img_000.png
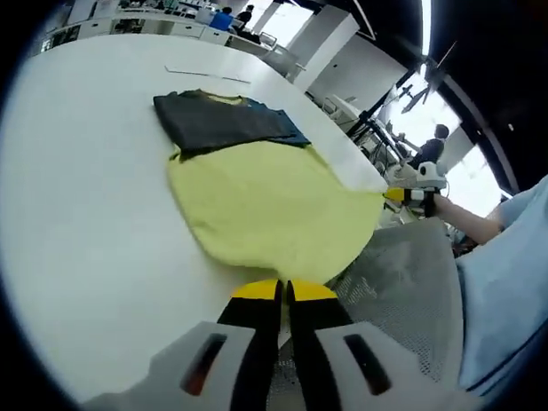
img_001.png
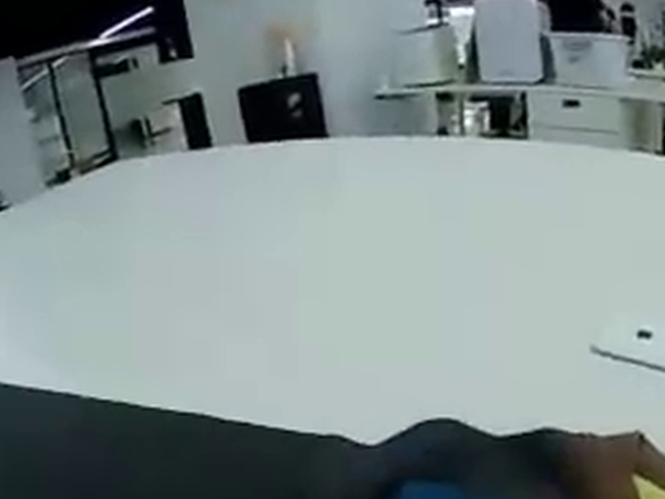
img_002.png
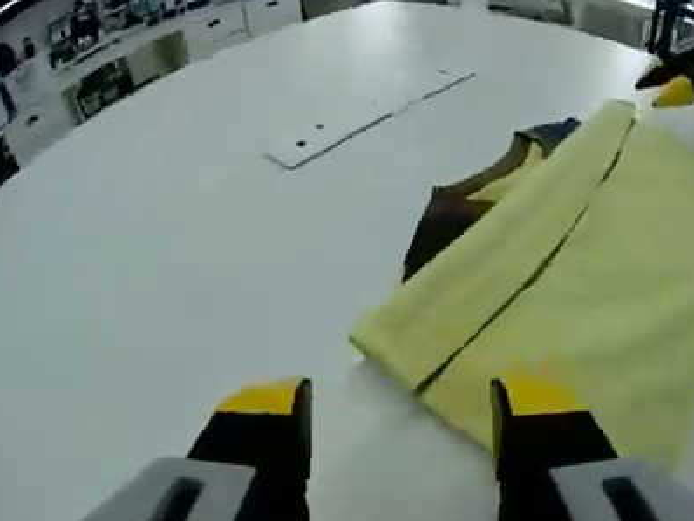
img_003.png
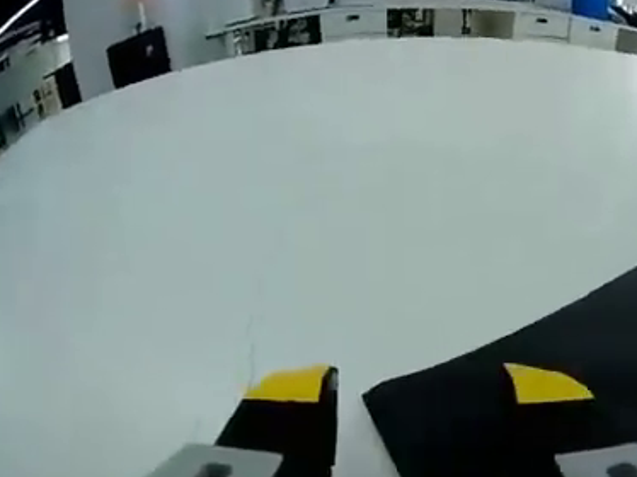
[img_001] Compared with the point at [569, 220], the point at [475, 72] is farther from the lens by 182.4 centimeters.
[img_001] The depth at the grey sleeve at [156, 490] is 21.7 centimeters.
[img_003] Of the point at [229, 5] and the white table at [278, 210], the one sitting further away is the point at [229, 5].
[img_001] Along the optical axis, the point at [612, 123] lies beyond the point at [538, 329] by 156.6 centimeters.
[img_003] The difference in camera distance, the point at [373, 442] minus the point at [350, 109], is -27.0 centimeters.
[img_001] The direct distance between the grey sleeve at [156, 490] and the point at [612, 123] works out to 211.0 centimeters.
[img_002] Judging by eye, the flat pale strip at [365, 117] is 36.3 centimeters from the camera.
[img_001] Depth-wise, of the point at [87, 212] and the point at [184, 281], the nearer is the point at [184, 281].
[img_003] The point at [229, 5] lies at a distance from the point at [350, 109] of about 203.4 centimeters.
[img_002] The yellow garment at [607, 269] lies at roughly 18.6 centimeters from the camera.
